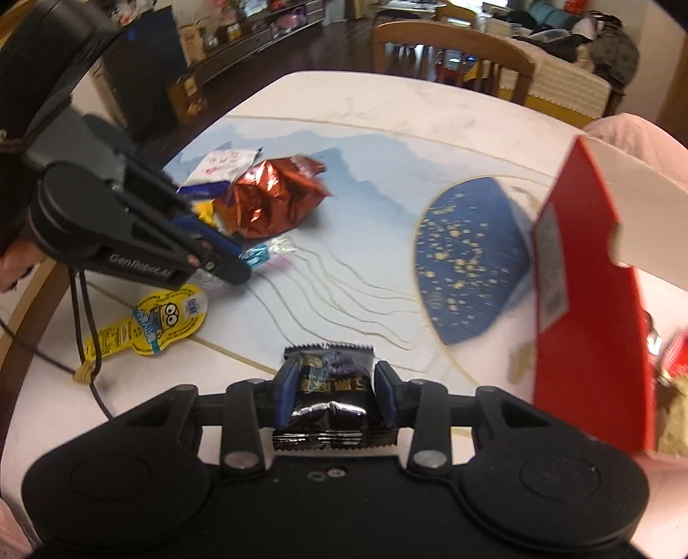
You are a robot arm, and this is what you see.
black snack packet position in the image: x=328, y=402
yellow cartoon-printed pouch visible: yes
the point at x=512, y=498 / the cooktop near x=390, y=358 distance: not in the image
